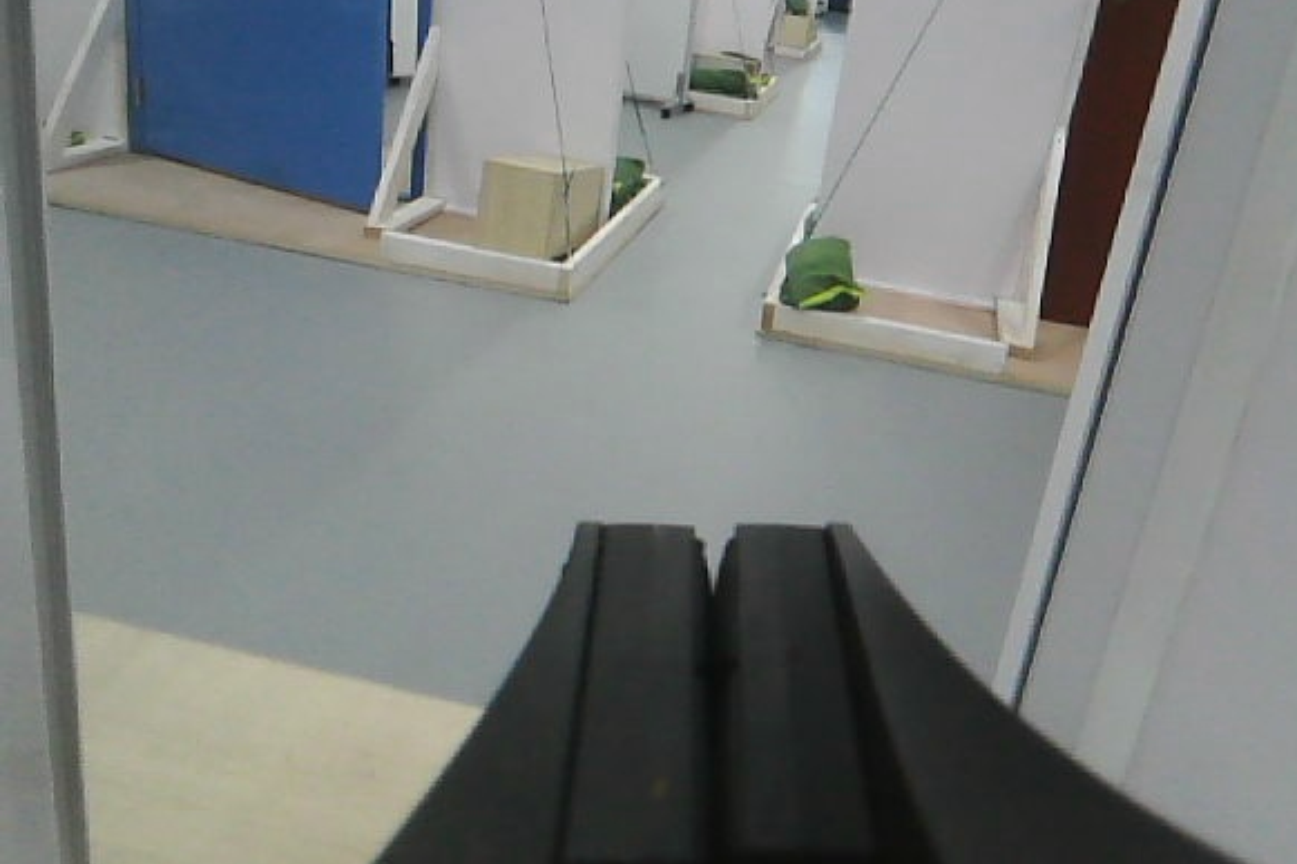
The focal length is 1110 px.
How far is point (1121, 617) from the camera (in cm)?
58.6
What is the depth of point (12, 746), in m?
0.732
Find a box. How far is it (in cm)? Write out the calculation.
Pixel: (523, 188)
Endpoints: (533, 255), (546, 157)
Span in pixels = √((546 - 533)² + (255 - 157)²) = 99 px
Physical span ≈ 25.9 cm
Depth = focal length · physical span / span in pixels = 1110 · 25.9 / 99 = 290.4 cm
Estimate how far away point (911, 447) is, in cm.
234.1
